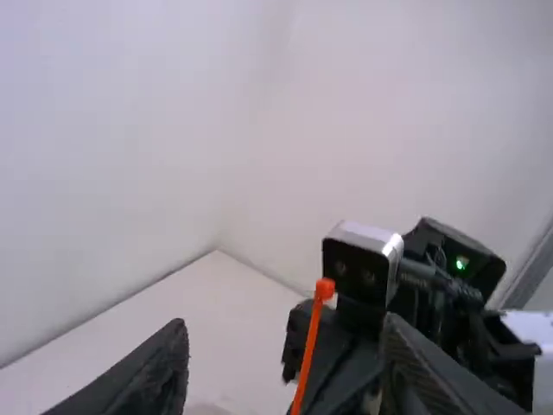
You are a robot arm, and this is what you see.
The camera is 48.7 centimetres above the table.
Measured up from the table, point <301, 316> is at 37.2 centimetres.
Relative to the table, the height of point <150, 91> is 42.9 centimetres.
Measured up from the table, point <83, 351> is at 0.0 centimetres.
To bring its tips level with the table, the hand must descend 43.1 centimetres.
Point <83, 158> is 31.2 centimetres above the table.
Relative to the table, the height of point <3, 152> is 32.1 centimetres.
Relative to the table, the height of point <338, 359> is 37.7 centimetres.
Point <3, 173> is 29.4 centimetres above the table.
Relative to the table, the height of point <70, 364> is 0.0 centimetres.
